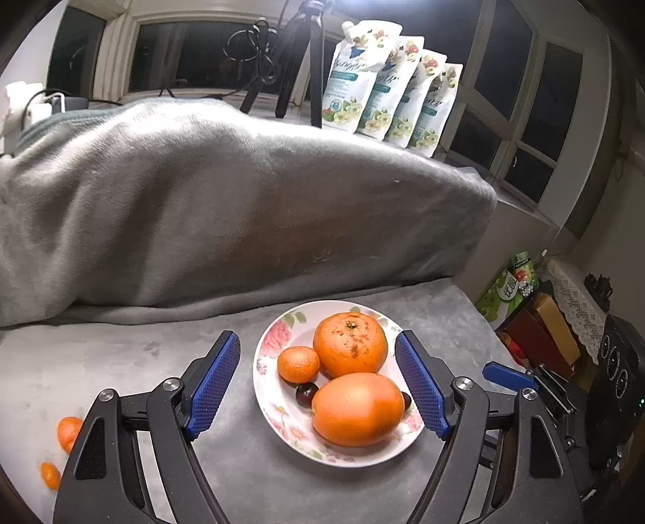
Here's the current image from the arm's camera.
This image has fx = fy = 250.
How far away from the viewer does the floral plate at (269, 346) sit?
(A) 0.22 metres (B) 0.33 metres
(A) 0.22 metres
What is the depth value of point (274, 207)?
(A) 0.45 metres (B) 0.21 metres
(B) 0.21 metres
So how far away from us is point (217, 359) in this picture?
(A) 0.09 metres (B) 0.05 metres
(A) 0.09 metres
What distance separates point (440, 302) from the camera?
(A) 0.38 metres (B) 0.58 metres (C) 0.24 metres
(A) 0.38 metres
